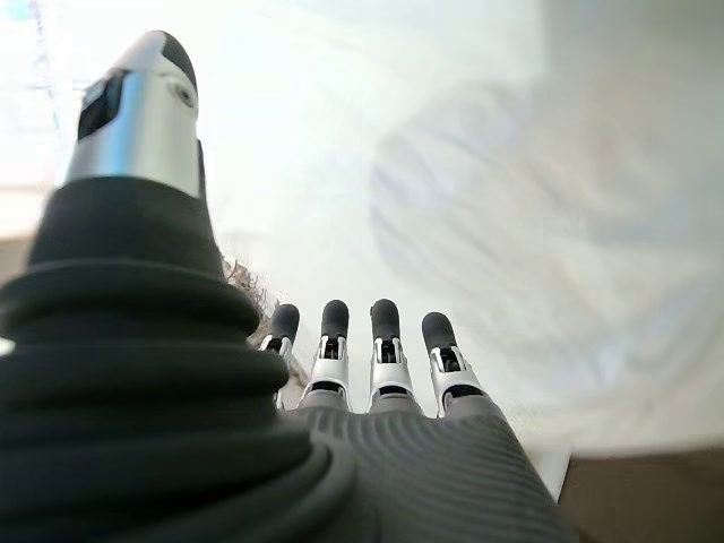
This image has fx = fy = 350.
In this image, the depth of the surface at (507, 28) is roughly 0.267 m.
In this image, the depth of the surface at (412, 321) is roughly 0.413 m.
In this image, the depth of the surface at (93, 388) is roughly 0.045 m.
